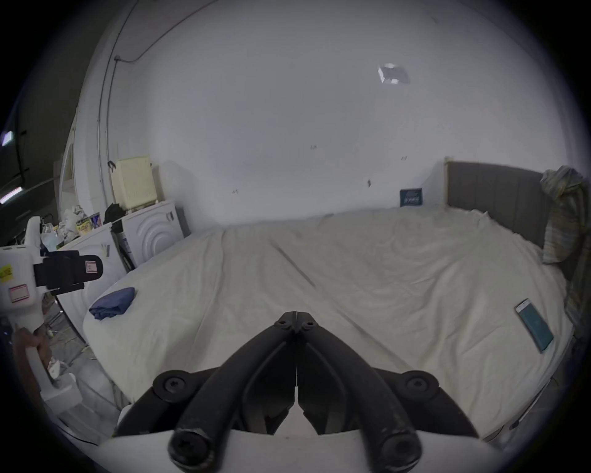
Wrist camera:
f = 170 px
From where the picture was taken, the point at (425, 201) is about 40.2 inches away.
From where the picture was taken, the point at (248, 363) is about 2.0 inches away.
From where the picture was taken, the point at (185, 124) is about 45.1 inches away.
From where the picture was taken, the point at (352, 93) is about 34.1 inches away.
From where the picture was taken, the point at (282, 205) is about 49.4 inches away.
